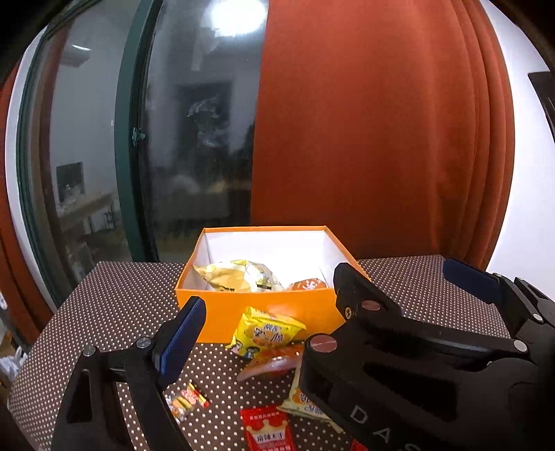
Input: If I'm looking through this camera, how far away is the small candy at (192, 399)?
A: 29.6 cm
B: 18.1 cm
Output: B
Input: If I'm looking through this camera, how far away is the pale yellow packet at (236, 274)?
A: 29.1 cm
B: 16.1 cm
C: 8.9 cm
D: 4.9 cm
Output: A
Input: If I'm looking through this camera, how far away is the open orange box at (211, 312)?
A: 53.2 cm
B: 16.2 cm
C: 35.8 cm
D: 24.1 cm
Output: D
Input: If I'm looking through this camera, how far away is the rust-red curtain at (364, 139)?
A: 104.4 cm
B: 64.8 cm
C: 40.3 cm
Output: C
Input: If I'm looking through this camera, how far away is the spot at (418, 139)?
A: 5.5 cm
B: 40.6 cm
C: 10.7 cm
D: 20.8 cm
Output: B
Input: If I'm looking through this camera, how far away is the spot at (378, 156)?
A: 62.7 cm
B: 42.2 cm
C: 28.4 cm
D: 93.1 cm
Output: B
